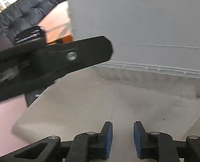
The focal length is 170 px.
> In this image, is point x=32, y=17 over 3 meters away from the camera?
no
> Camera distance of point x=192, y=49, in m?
0.130 meters
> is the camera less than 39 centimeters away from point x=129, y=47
yes
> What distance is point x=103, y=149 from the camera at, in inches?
3.5 inches
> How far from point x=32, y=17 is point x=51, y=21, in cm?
154.7 centimeters
